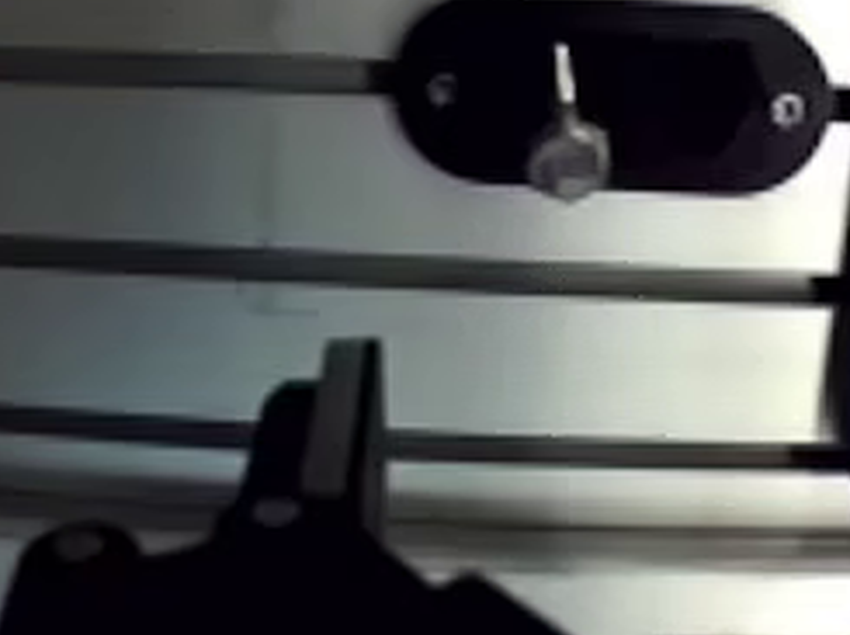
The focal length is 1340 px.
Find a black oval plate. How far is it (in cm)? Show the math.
Location: (685, 95)
Edges: (369, 82), (833, 112)
Span in pixels = sqrt((833 - 369)^2 + (112 - 82)^2) = 465 px
Physical span: about 11.3 cm
Distance = focal length * physical span / span in pixels = 1340 * 11.3 / 465 = 32.6 cm
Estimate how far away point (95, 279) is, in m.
0.336
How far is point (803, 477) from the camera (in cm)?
35.6
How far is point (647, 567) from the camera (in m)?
0.351
